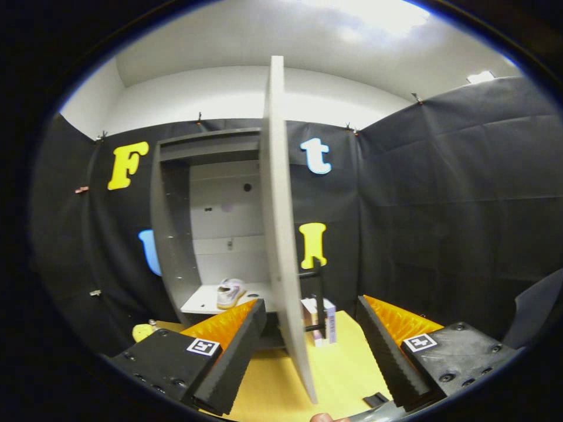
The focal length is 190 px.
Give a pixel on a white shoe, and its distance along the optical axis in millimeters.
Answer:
(230,292), 570 millimeters

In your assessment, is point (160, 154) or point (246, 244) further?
point (246, 244)

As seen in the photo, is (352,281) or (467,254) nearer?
(467,254)

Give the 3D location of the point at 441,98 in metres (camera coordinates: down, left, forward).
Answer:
(-0.617, -0.682, 0.482)

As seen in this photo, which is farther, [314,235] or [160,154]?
[314,235]

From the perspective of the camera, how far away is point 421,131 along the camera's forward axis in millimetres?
655

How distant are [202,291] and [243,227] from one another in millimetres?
349

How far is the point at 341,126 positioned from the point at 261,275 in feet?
3.776

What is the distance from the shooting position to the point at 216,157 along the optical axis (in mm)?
659

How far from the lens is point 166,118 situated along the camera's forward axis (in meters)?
0.921

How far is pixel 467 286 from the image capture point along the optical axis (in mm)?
441

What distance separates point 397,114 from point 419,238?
2.527ft

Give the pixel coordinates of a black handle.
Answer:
[319,299]

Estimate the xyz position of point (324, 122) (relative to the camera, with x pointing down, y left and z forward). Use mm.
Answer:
(-682, -261, 1140)

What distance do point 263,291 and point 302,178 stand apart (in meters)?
0.709

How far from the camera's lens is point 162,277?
0.471 metres

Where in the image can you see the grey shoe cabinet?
[176,234]

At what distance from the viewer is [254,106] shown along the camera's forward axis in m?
1.042

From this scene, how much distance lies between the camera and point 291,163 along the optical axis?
1.058 metres

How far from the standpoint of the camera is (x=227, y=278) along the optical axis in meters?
0.766
